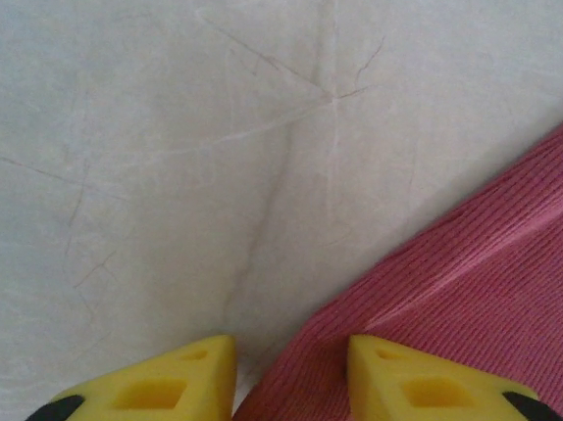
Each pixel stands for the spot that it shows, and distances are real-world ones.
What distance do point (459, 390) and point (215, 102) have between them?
70mm

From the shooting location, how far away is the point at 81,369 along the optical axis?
0.09 m

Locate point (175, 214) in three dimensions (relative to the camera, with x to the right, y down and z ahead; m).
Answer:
(-0.023, 0.001, 0.083)

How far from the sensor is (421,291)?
0.09 metres

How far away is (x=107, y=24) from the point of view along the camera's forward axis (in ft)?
0.23

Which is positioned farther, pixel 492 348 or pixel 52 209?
pixel 492 348

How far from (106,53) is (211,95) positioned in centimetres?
2.1

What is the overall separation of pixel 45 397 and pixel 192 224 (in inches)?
2.29

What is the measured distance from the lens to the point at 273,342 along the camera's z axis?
9.5cm

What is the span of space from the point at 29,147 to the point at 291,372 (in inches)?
2.90

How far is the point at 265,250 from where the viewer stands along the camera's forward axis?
0.09 metres

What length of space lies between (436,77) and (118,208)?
0.07 meters

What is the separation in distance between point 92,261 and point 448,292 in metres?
0.08

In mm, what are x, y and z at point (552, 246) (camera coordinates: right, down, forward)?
(67, 9, 93)

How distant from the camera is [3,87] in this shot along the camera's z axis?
2.85 inches

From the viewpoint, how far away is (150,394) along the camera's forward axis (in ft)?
0.24

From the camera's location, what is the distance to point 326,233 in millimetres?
87

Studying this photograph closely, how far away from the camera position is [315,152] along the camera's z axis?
82mm

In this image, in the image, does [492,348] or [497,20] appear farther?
[492,348]

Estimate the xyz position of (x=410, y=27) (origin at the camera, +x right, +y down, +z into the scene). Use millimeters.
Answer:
(26, -36, 76)
